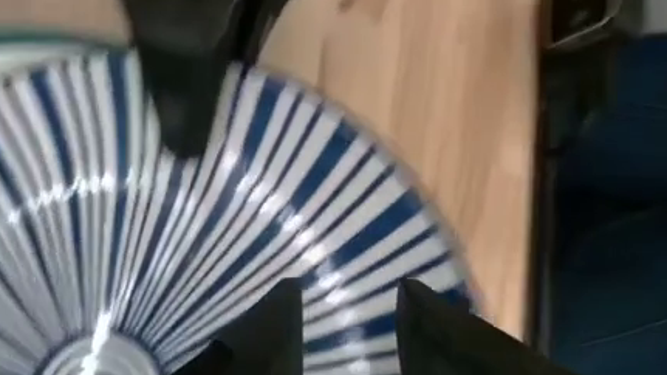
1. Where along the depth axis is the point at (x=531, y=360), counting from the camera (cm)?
7.0 centimeters from the camera.
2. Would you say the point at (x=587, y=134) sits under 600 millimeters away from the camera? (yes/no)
yes
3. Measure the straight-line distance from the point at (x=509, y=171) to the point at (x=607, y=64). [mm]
My estimate is 76 millimeters.
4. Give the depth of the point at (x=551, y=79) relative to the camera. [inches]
The point at (x=551, y=79) sits about 12.5 inches away.
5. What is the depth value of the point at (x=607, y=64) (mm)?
293 millimeters or so.
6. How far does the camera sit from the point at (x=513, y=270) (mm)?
It's roughly 294 millimeters from the lens.
